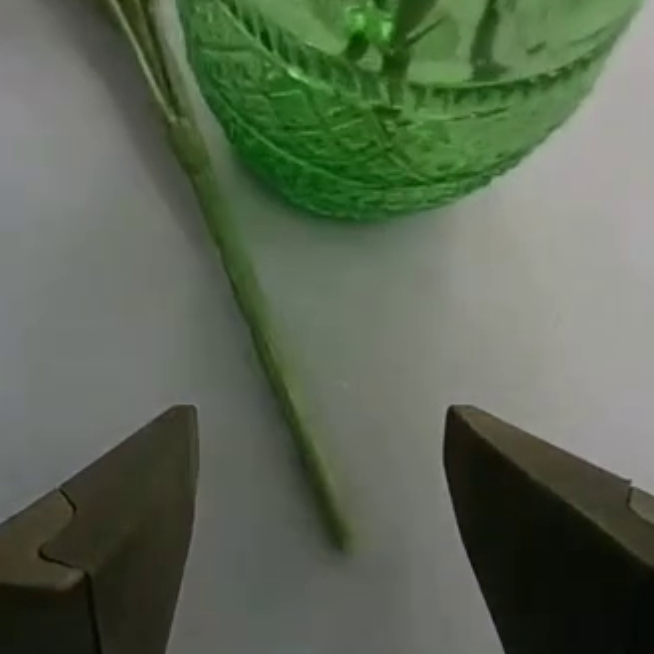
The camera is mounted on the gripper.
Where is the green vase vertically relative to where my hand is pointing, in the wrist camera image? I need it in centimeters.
Up by 5.6 centimeters.
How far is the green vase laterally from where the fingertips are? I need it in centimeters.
Right by 0.4 centimeters.
